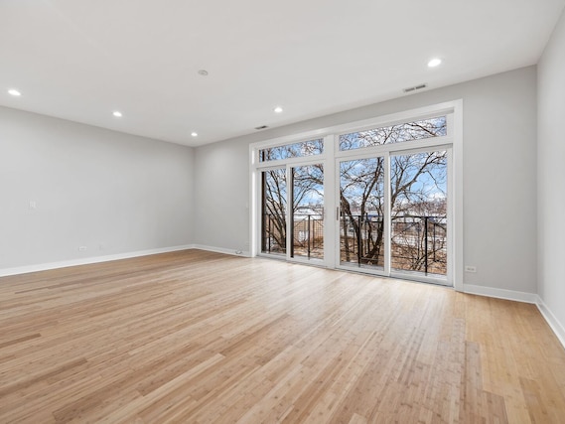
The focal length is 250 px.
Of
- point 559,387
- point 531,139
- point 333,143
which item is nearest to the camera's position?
point 559,387

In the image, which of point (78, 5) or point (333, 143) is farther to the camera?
point (333, 143)

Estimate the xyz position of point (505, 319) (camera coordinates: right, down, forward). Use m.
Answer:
(2.20, 1.06, 2.57)

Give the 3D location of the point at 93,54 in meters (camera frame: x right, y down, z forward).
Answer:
(-2.05, -1.71, 2.58)

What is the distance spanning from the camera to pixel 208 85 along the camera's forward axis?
11.0ft

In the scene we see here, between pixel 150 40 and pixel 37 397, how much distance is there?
2966 millimetres

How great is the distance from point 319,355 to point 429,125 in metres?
3.55

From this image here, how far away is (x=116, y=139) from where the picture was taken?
5232 mm

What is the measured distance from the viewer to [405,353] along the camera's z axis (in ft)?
6.34

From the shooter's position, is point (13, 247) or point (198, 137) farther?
point (198, 137)

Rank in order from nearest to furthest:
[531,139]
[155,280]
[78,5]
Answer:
[78,5]
[531,139]
[155,280]

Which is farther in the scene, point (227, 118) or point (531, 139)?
point (227, 118)

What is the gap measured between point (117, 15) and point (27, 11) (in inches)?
29.3

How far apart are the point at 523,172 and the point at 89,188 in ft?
22.9

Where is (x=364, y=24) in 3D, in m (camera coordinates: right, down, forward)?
(0.74, -1.71, 2.30)

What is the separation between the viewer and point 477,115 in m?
3.32

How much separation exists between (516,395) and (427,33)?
9.64ft

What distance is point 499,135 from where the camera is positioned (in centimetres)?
319

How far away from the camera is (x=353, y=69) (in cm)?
304

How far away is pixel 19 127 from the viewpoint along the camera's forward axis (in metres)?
3.99

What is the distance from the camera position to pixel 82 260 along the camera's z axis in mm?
4723

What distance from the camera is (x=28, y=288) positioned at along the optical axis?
324cm

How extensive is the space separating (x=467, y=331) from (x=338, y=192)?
2.67 meters
